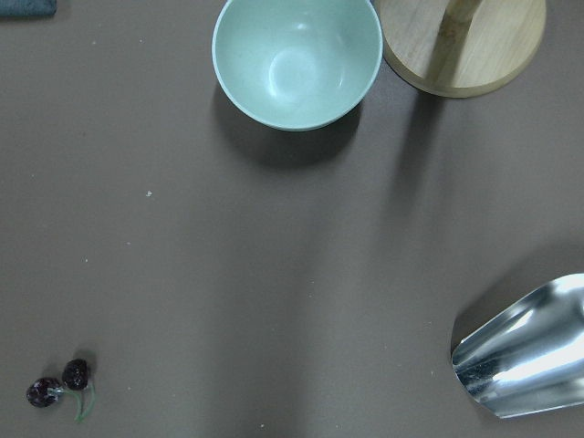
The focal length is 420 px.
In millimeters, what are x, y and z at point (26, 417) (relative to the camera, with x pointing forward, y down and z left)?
(380, 181, 242)

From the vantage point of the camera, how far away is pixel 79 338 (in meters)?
0.383

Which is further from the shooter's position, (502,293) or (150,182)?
(150,182)

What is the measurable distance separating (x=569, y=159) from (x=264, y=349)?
31.7 centimetres

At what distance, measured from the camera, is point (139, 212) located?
390 mm

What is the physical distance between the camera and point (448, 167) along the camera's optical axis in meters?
0.376

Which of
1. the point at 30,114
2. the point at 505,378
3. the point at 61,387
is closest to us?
the point at 505,378

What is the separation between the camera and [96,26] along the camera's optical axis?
16.07 inches

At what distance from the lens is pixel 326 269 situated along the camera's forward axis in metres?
0.375

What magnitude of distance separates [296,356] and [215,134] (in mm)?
213

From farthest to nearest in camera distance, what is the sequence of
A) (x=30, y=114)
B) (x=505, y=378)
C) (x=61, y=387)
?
(x=30, y=114)
(x=61, y=387)
(x=505, y=378)

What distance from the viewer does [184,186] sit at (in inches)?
15.32

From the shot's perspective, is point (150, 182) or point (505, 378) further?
point (150, 182)

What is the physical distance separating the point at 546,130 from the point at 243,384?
350 mm

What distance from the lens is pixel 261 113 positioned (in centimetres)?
35.4

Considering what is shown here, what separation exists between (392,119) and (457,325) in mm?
190

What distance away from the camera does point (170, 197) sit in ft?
1.276

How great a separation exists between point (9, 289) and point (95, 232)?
0.317 feet

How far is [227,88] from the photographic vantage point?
33.8 centimetres

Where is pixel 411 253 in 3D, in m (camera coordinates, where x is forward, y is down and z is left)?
(0.371, 0.031, -0.104)

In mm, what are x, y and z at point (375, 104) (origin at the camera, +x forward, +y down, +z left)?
(385, -103, -75)

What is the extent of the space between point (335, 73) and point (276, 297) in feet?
0.680
